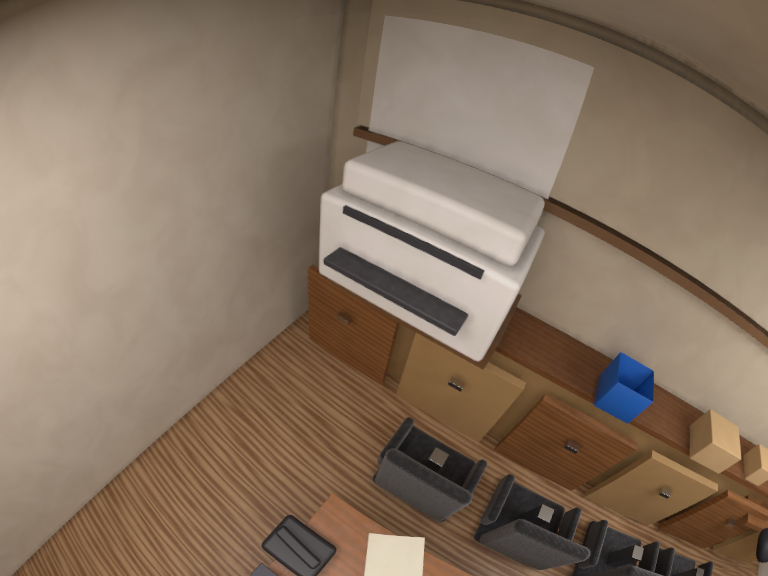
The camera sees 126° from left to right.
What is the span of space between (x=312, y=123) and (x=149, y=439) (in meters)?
2.55

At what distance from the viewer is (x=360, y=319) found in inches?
95.53

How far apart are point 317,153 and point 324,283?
0.93 metres

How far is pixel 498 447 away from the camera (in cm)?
234.9

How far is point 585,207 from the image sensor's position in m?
1.63

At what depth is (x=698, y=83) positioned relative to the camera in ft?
3.17

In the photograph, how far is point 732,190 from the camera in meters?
1.07

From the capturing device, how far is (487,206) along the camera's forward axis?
4.558 ft

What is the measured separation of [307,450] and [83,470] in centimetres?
165.2

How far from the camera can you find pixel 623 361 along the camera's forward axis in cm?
174.1

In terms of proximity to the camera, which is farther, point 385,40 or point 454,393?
point 454,393

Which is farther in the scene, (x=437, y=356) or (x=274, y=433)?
(x=274, y=433)

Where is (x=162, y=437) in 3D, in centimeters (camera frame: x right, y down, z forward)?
(-167.3, 112.9, 211.0)

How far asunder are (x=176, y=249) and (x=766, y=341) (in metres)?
3.52

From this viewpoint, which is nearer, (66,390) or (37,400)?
(37,400)

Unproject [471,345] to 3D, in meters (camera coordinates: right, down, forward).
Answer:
(0.412, 0.270, 1.598)

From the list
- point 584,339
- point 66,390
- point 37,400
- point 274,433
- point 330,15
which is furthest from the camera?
point 274,433

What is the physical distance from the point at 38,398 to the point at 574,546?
116.89 inches

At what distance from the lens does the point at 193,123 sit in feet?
4.60

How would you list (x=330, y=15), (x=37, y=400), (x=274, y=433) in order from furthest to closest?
(x=274, y=433), (x=330, y=15), (x=37, y=400)

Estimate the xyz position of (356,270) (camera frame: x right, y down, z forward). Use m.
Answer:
(-0.128, -0.081, 1.622)

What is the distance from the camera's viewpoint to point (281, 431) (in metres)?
2.37

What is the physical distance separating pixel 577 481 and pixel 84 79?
12.008 ft
